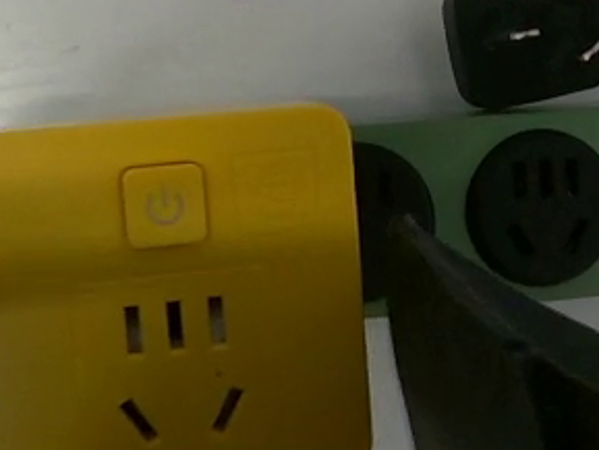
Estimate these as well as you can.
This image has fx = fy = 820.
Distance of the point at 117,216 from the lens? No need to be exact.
12 centimeters.
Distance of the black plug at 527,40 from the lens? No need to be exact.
20 centimeters.
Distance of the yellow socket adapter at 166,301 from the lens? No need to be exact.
12 centimeters.
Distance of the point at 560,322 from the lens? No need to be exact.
10 centimeters.
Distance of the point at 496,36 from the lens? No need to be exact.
20 centimeters.
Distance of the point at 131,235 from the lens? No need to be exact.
12 centimeters.
